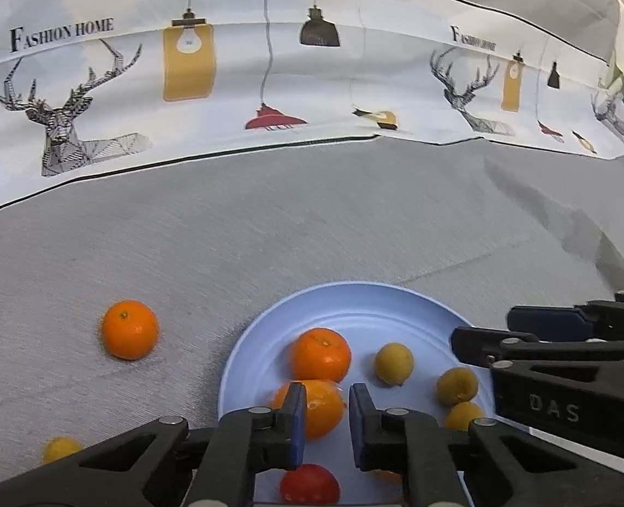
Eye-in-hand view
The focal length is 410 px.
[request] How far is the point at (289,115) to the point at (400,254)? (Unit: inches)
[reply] 10.1
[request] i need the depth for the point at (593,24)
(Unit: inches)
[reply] 28.8
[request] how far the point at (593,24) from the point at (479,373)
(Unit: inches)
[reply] 40.3
